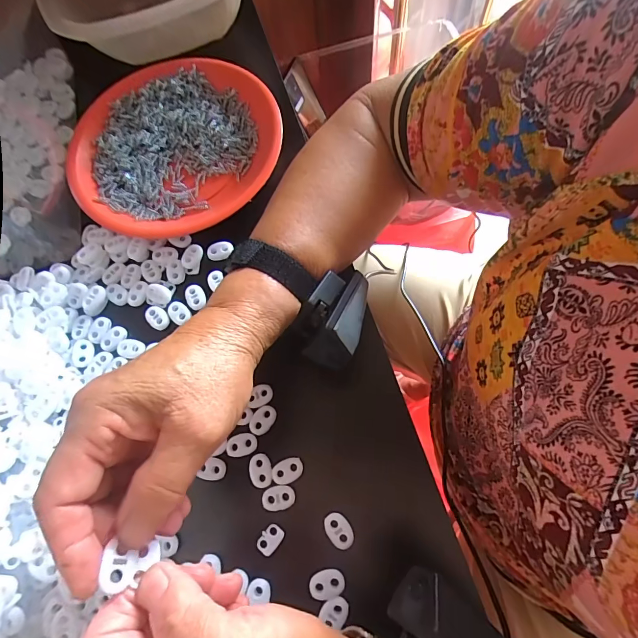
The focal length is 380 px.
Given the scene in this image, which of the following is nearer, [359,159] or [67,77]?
[359,159]

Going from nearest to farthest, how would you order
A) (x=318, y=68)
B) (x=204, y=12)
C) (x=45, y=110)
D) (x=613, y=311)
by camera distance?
(x=613, y=311), (x=204, y=12), (x=45, y=110), (x=318, y=68)

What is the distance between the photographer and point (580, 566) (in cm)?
21.2

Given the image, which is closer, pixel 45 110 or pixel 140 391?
pixel 140 391

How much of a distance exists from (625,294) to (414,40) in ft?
2.114

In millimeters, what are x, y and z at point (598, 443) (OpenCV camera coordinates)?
(145, 65, 198)

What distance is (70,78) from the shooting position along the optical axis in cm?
40.7

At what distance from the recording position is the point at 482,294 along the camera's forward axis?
1.102 feet

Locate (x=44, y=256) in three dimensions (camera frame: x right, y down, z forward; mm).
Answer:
(-241, -55, 334)

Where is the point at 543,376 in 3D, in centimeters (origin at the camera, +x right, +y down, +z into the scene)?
(13.1, 3.4, 22.3)

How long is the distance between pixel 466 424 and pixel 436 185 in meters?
0.210

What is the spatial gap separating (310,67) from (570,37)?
521mm

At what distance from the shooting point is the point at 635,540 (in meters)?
0.182

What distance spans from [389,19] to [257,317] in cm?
149.6

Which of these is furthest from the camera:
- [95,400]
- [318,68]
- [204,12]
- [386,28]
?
[386,28]

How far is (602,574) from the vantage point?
0.196 meters

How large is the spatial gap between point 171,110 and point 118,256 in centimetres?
15.2

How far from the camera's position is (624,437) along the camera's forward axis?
18.7 centimetres

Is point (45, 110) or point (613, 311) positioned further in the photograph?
point (45, 110)

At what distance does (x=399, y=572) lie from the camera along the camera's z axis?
25.0 centimetres

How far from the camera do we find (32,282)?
322mm

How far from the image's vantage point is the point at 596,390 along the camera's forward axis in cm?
19.4

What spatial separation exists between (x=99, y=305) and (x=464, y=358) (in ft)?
1.052
